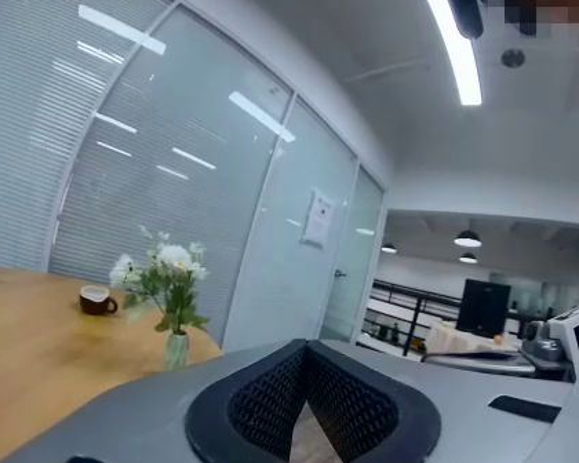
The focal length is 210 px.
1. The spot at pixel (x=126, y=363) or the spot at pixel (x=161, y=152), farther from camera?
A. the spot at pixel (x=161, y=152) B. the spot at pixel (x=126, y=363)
A
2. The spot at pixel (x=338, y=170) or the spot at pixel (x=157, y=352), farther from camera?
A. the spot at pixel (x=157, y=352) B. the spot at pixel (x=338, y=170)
B
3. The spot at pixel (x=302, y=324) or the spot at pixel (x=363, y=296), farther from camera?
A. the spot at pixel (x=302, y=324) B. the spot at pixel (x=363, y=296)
B
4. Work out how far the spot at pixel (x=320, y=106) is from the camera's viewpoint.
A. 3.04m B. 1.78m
B
